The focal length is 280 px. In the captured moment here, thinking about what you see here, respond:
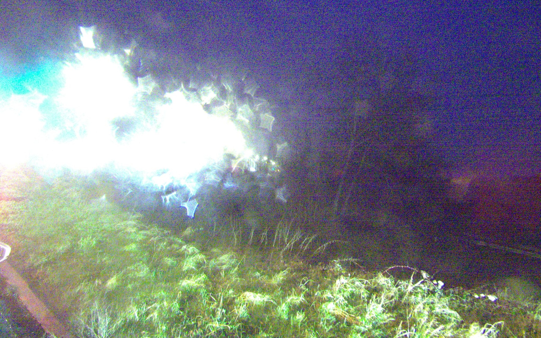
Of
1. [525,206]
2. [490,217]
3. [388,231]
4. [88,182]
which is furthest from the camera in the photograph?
[525,206]

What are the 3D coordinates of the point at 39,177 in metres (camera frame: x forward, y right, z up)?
(10.93, -9.11, -0.02)

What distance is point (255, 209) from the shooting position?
31967 mm

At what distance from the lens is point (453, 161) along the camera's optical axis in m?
32.5

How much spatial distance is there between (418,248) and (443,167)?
12266mm

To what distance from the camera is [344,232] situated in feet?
80.9

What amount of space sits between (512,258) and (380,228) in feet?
34.0

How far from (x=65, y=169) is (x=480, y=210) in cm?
8175

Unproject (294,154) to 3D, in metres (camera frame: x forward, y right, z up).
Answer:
(76.33, 6.29, 5.91)

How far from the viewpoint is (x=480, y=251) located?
24043mm

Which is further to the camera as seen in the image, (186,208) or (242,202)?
(242,202)

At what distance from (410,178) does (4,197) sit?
32758 mm

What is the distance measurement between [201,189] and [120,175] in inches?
505

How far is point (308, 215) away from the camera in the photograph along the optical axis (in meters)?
25.9

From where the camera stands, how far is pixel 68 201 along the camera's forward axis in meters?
6.98

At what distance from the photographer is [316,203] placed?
1135 inches

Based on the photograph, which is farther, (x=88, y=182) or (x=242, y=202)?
(x=242, y=202)

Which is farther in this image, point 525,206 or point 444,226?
point 525,206

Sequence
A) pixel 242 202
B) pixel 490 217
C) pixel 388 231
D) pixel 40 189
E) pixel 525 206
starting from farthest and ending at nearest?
pixel 525 206
pixel 490 217
pixel 242 202
pixel 388 231
pixel 40 189

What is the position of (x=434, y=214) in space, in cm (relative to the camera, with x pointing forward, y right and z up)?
(6877, 4032, -893)

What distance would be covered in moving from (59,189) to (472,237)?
38219 mm

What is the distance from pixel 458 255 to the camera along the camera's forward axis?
22706 mm

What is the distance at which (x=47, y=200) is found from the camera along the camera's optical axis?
21.5 feet
